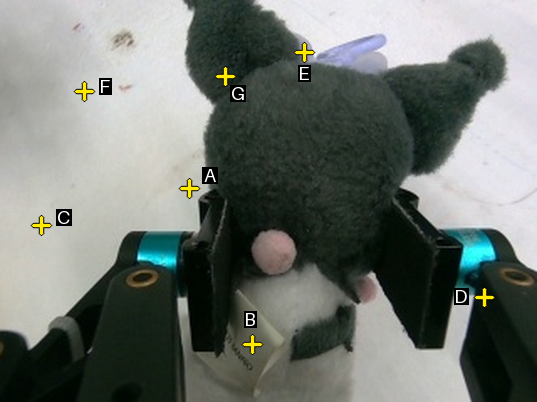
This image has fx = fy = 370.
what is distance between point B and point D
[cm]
4.8 cm.
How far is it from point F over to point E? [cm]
25.3 cm.
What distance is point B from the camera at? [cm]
8.1 cm.
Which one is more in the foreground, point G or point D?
Point D.
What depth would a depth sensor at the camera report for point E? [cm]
9.1 cm.
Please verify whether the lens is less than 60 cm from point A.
Yes.
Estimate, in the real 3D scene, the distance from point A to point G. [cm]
15.2 cm.
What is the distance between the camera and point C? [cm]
23.8 cm.
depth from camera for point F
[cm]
28.5 cm.
